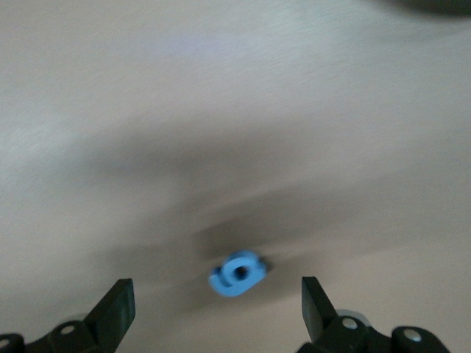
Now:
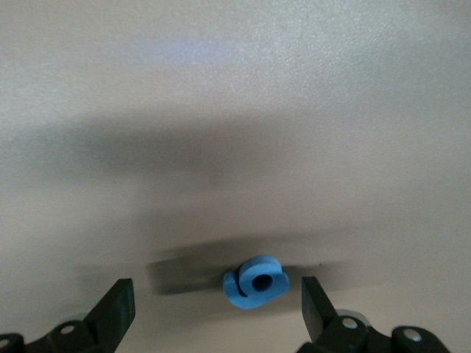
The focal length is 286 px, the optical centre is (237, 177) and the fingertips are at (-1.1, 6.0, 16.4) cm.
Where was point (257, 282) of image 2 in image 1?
[237, 273]
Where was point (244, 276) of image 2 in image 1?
[225, 269]
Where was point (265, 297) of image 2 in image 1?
[246, 285]
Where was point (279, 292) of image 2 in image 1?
[257, 280]
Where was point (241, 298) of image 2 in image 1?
[224, 288]
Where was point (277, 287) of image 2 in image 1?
[255, 276]
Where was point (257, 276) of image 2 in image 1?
[238, 268]
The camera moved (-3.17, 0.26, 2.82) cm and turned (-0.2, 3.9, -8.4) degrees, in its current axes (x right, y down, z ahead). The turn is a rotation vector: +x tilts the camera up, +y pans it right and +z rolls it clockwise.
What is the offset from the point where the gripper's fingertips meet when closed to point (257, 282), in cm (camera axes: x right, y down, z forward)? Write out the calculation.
In image 1: (237, 273)
Lens distortion: small
Without the rotation = (237, 273) rotated by (0.2, -3.9, 8.4) degrees = (204, 270)
Parallax in x = 204 - 257 = -53 px
Pixels from centre = 204 - 237 = -33 px
Depth = (focal length × move right - pixels from centre × move ahead) / parallax = (286 × (-3.17) - (-33) × 2.82) / (-53) = (-906.62 - (-93.06)) / (-53) = -813.56 / (-53) = 15.4 cm
Right of the camera = (x - centre x) × depth / focal length = (257 - 237) × 15.4 / 286 = 1.1 cm
Down from the camera = (y - centre y) × depth / focal length = (282 - 177) × 15.4 / 286 = 5.7 cm
From the fingertips = (right, down, depth) - fingertips = (1.1, 5.7, 15.4) - (-1.1, 6.0, 16.4) = (2.2, -0.3, -1.0) cm
If I closed now, would that point be between the fingertips? maybe
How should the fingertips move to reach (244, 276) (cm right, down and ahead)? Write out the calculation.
In image 1: (225, 269)
Lens distortion: small
Without the rotation = (225, 269) rotated by (0.2, -3.9, 8.4) degrees = (192, 264)
Parallax in x = 192 - 244 = -52 px
Pixels from centre = 192 - 237 = -45 px
Depth = (focal length × move right - pixels from centre × move ahead) / parallax = (286 × (-3.17) - (-45) × 2.82) / (-52) = (-906.62 - (-126.9)) / (-52) = -779.72 / (-52) = 15.0 cm
Right of the camera = (x - centre x) × depth / focal length = (244 - 237) × 15.0 / 286 = 0.4 cm
Down from the camera = (y - centre y) × depth / focal length = (276 - 177) × 15.0 / 286 = 5.2 cm
From the fingertips = (right, down, depth) - fingertips = (0.4, 5.2, 15.0) - (-1.1, 6.0, 16.4) = (1.5, -0.8, -1.4) cm
If I closed now, would that point be between the fingertips? yes
